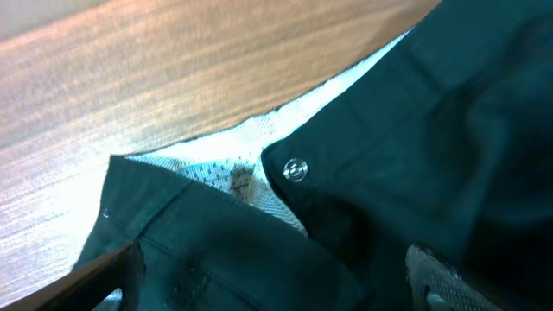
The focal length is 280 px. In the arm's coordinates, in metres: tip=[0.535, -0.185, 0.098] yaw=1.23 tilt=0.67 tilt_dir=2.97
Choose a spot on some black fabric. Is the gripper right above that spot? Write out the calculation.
Black fabric: at (425, 149)
Where the gripper would land: (294, 233)
Gap right in the image ≈ 0.083 m
Gap up in the image ≈ 0.054 m
Image right, in the arm's axes = (cos(yaw), sin(yaw)) = (cos(1.23), sin(1.23)) = (0.334, 0.942)
Image up, in the arm's axes = (-sin(yaw), cos(yaw)) = (-0.942, 0.334)
Move = gap right × image right + gap up × image up = 0.083 × (0.334, 0.942) + 0.054 × (-0.942, 0.334) = (-0.023, 0.096) m
Goal = tip + move = (0.535, -0.185) + (-0.023, 0.096) = (0.512, -0.089) m
Distance to move = √((-0.023)² + 0.096²) = 0.099 m
Lined up (within 0.02 m)? 0.099 ≥ 0.02, so no
